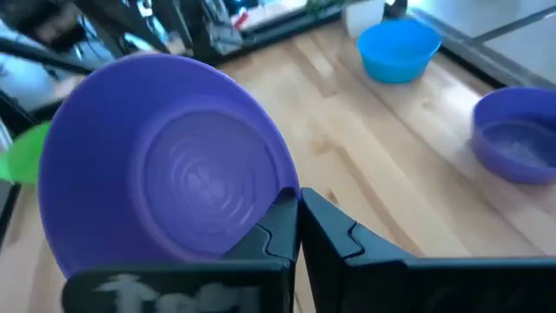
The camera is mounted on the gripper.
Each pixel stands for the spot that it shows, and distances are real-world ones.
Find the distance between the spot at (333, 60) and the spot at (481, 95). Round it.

about 24cm

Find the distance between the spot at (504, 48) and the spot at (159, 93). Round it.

about 217cm

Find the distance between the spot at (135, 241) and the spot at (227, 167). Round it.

about 6cm

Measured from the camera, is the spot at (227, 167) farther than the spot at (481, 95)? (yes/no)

no

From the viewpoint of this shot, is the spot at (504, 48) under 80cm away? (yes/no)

no

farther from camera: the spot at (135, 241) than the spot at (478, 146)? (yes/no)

no

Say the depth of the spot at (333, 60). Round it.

about 51cm

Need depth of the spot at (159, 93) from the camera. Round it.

about 13cm

